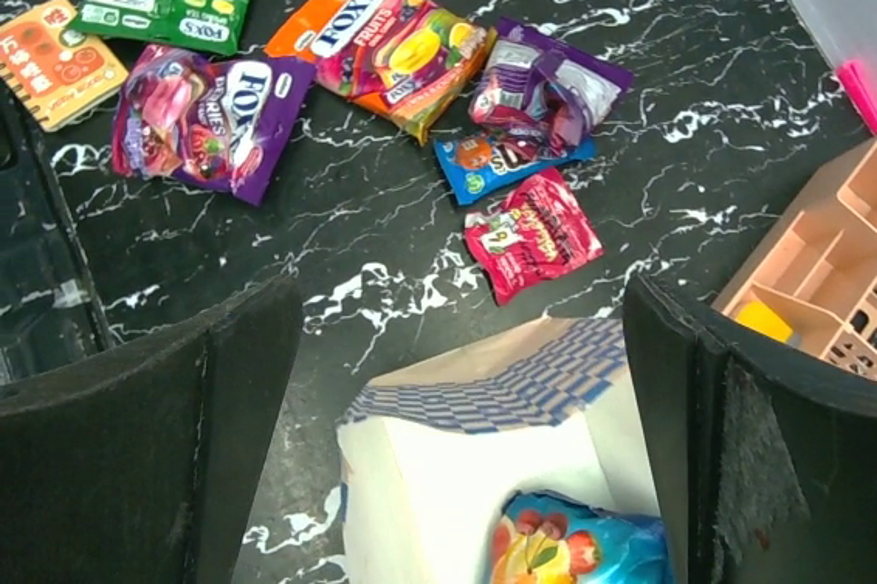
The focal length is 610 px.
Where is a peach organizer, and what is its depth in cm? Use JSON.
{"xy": [831, 267], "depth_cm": 52.2}
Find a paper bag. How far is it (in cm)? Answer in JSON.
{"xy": [470, 429], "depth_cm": 21.8}
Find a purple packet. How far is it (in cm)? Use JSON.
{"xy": [202, 123], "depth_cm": 49.0}
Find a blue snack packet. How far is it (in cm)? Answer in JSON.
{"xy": [481, 164], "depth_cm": 51.8}
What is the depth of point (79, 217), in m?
0.49
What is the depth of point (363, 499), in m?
0.20
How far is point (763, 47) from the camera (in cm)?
61.1
